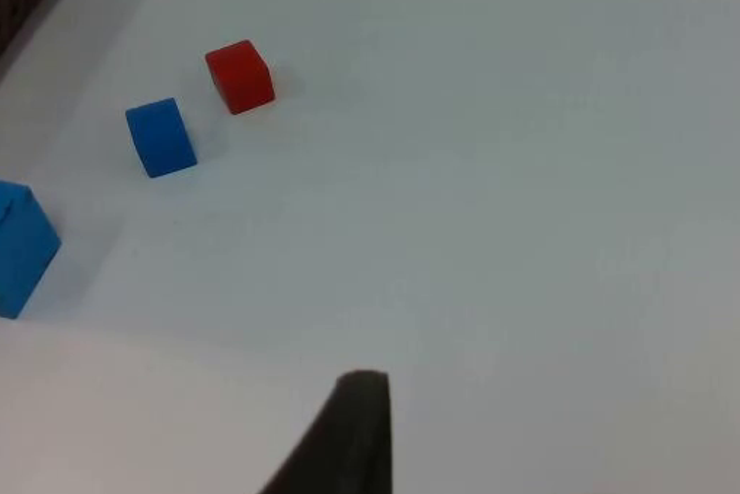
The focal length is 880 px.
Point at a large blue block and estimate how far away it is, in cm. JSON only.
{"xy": [0, 247], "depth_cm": 43.0}
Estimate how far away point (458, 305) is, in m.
0.45
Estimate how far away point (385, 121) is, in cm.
53.6
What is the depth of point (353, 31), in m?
0.59
